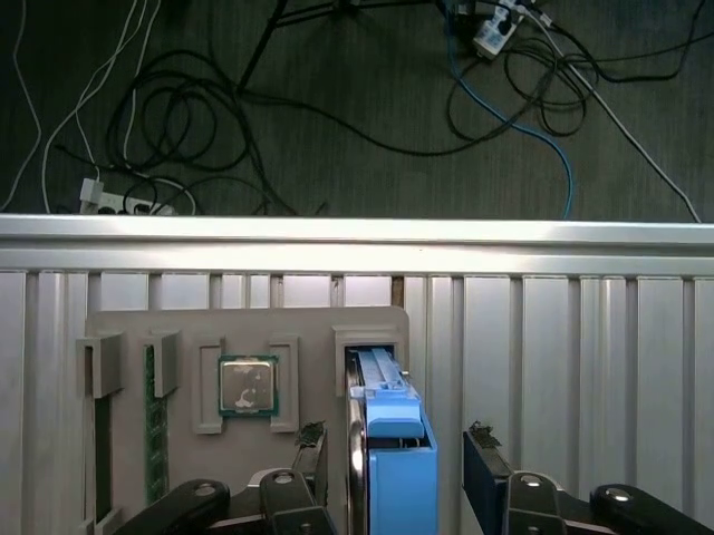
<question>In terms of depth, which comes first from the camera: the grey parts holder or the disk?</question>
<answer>the disk</answer>
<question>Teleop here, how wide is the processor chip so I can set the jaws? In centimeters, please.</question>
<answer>3.4 cm</answer>
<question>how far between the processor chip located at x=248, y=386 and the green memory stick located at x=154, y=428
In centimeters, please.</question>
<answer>5.9 cm</answer>
